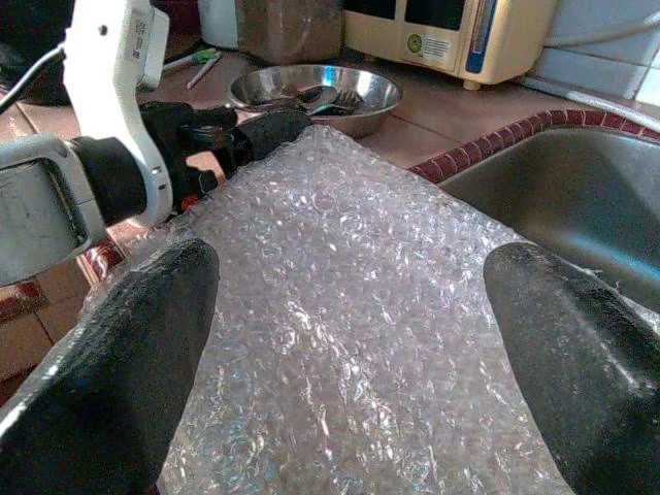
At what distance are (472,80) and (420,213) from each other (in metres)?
0.30

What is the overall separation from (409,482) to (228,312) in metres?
0.10

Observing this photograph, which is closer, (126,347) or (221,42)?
(126,347)

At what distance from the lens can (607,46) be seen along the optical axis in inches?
18.43

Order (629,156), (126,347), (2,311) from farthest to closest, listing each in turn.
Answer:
(629,156)
(2,311)
(126,347)

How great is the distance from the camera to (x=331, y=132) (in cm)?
24.8

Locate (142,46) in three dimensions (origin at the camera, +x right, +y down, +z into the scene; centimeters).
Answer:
(-9.1, -9.6, 20.3)

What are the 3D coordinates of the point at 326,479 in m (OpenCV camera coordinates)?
(0.000, 0.072, 0.126)

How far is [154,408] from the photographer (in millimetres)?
68

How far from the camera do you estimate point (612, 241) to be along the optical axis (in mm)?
448

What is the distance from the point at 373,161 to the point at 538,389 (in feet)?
0.57

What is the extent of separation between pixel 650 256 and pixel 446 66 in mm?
294

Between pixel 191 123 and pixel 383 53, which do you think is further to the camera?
pixel 383 53

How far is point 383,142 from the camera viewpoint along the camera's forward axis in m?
0.36

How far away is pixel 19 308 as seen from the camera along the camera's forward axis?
1.161 feet

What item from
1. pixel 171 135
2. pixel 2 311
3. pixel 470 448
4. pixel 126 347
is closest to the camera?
pixel 126 347

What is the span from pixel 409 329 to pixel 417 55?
0.41 metres

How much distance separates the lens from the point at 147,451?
2.62 inches

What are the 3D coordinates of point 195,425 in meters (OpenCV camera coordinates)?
(-0.047, 0.064, 0.145)

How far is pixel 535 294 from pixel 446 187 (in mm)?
275

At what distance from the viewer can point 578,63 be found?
1.621 feet

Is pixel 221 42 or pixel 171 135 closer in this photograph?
pixel 171 135

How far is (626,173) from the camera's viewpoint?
0.42 meters
